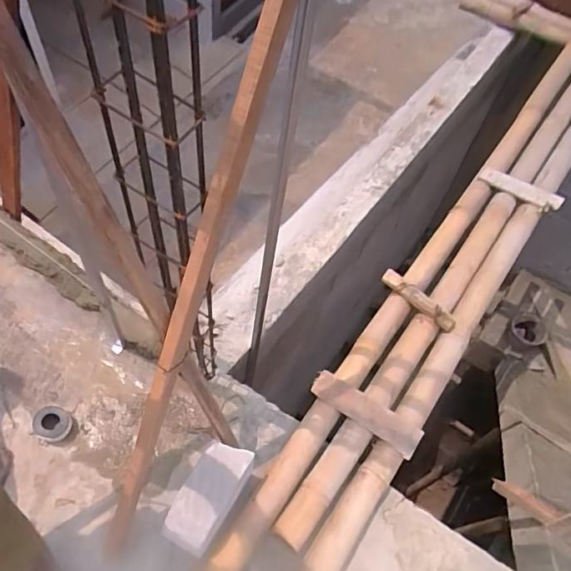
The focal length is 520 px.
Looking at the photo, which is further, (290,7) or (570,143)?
(570,143)

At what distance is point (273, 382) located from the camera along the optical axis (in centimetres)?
225.4

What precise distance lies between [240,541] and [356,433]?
395 mm

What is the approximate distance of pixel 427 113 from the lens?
2.25 metres

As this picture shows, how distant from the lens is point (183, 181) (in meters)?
0.81

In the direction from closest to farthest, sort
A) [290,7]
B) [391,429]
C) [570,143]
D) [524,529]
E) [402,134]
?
[290,7] → [391,429] → [524,529] → [570,143] → [402,134]

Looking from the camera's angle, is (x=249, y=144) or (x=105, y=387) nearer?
(x=249, y=144)

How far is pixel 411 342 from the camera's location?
4.830 feet

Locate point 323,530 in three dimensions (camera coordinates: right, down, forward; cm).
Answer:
(8.9, 57.6, 115.5)

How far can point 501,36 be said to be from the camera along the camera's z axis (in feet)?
8.18

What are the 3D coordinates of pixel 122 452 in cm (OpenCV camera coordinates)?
(-42.6, 43.5, 128.6)

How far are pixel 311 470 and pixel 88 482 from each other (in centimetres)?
55.7

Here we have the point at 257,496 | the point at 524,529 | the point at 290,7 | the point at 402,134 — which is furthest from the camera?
the point at 402,134

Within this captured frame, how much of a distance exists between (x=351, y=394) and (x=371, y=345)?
0.17 m

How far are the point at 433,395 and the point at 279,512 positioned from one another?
0.53 m

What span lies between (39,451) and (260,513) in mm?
589

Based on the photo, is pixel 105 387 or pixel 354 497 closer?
pixel 354 497

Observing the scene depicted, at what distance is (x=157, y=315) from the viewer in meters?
0.87

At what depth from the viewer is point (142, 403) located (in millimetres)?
1355

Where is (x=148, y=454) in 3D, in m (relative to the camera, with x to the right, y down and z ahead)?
(-0.275, 0.340, 0.990)

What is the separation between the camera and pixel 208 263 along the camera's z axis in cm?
83.3

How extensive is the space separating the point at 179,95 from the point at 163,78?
46 millimetres

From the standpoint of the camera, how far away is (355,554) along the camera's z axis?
119.8 cm
